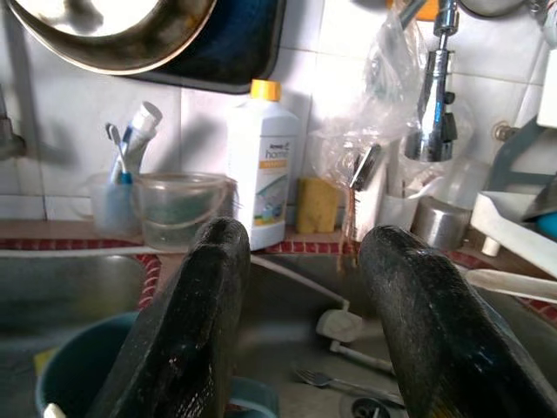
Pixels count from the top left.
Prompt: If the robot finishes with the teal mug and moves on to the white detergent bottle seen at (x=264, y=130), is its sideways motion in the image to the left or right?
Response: Right

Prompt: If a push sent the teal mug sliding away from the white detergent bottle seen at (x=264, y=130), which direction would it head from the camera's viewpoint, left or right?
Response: Left

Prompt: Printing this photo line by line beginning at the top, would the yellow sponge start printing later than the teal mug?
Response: No

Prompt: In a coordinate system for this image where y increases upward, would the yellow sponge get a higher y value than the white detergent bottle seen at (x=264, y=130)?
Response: No

